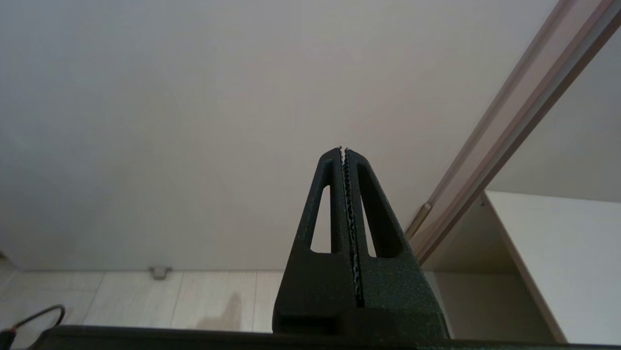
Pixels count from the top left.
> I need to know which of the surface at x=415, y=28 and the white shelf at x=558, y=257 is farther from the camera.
The white shelf at x=558, y=257 sits farther back.
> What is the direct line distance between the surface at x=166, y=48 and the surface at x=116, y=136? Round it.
Close to 18 centimeters.
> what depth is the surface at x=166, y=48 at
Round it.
Roughly 40 centimeters.
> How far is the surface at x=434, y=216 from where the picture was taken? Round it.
Depth: 71 centimeters.
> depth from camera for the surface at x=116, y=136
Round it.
49 centimeters or so.
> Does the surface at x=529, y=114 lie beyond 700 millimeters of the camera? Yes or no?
no
